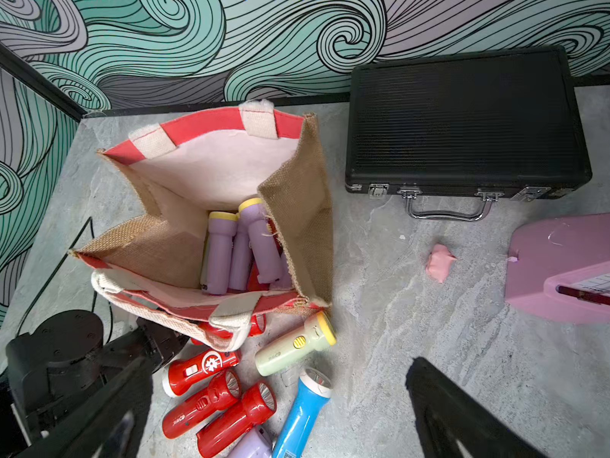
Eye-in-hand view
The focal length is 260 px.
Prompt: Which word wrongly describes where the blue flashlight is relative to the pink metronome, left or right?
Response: right

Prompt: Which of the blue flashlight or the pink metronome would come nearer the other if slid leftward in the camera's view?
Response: the pink metronome

